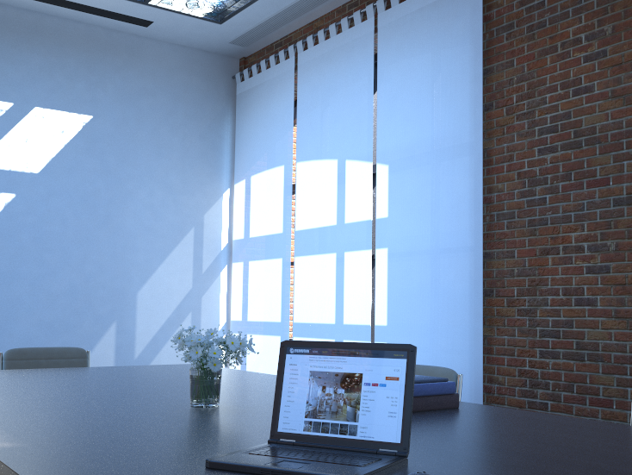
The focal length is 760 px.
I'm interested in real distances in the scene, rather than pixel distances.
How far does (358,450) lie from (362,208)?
4668 mm

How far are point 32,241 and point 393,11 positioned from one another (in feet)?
13.0

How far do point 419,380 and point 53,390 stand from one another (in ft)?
5.51

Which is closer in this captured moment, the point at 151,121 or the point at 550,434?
the point at 550,434

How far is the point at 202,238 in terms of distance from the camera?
327 inches

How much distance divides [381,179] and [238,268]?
2.56 m

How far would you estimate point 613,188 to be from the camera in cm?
446

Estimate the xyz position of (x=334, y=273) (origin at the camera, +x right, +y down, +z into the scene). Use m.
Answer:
(0.16, 0.32, 6.71)

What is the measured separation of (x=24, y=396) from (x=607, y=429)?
7.45 ft

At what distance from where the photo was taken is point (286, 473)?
5.38 feet

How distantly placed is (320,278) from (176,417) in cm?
435

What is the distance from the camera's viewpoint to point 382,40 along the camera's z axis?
20.8 ft

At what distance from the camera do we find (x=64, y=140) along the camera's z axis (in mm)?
7578

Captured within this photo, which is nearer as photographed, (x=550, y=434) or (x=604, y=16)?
(x=550, y=434)

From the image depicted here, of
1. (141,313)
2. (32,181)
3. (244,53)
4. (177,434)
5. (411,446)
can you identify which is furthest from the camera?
(244,53)

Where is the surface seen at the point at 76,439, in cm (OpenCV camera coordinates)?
(-66, 56, 214)

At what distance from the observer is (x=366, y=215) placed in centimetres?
638

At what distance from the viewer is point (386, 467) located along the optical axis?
1.68 meters

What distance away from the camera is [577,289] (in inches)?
182

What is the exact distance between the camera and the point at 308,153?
7.20m

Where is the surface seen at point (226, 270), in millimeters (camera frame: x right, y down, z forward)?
(-980, 359, 8420)

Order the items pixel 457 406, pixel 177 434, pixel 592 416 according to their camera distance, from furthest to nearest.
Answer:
pixel 592 416, pixel 457 406, pixel 177 434

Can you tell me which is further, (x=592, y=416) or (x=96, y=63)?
(x=96, y=63)
